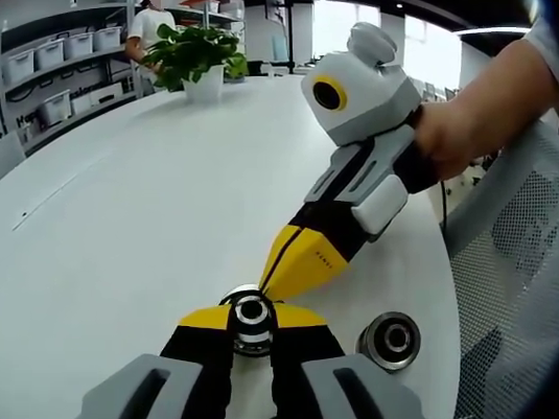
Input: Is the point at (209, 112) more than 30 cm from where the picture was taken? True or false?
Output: true
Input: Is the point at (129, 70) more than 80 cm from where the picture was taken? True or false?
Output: true
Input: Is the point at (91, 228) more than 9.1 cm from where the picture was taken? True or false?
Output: true
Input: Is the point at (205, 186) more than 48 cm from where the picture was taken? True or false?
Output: false
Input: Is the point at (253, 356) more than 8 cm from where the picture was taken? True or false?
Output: true
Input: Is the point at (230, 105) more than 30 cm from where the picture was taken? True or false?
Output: true
